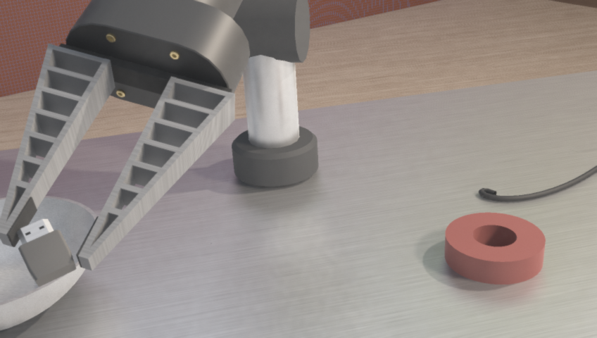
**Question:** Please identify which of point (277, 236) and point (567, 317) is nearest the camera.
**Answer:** Point (567, 317) is closest.

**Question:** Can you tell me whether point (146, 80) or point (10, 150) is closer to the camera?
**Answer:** Going with point (146, 80).

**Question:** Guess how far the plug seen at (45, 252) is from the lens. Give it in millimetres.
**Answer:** That's 299 millimetres.

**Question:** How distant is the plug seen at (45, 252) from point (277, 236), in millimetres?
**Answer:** Estimated: 292 millimetres.

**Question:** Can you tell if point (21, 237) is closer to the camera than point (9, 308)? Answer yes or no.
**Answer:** yes

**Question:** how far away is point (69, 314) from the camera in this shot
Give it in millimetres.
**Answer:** 495 millimetres, roughly.

